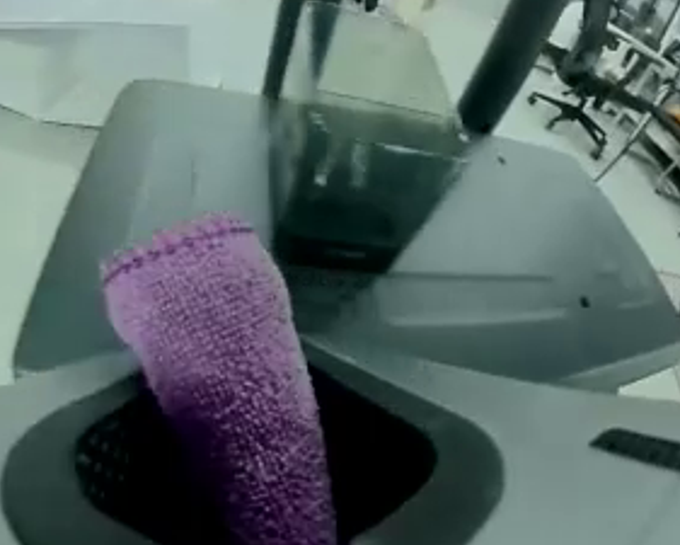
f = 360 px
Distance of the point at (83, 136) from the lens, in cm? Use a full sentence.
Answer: In this image, the depth of the point at (83, 136) is roughly 96.6 centimetres.
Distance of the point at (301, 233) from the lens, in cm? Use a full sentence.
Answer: In this image, the depth of the point at (301, 233) is roughly 18.6 centimetres.
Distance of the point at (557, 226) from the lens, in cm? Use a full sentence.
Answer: In this image, the depth of the point at (557, 226) is roughly 30.7 centimetres.
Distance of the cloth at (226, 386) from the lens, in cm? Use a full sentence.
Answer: In this image, the depth of the cloth at (226, 386) is roughly 7.5 centimetres.
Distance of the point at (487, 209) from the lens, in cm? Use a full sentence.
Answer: In this image, the depth of the point at (487, 209) is roughly 28.6 centimetres.
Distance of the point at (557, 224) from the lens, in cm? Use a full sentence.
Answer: In this image, the depth of the point at (557, 224) is roughly 30.9 centimetres.
